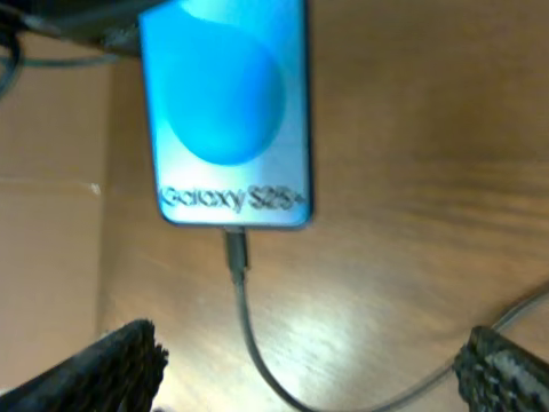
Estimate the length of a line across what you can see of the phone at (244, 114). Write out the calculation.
Real size ≈ 7.2 cm
Edge pixels: (149, 117), (309, 112)
Size in pixels = √((309 − 149)² + (117 − 112)²) = 160 px
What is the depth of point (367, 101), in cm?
28.7
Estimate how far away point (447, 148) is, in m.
0.237
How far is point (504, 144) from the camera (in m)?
0.212
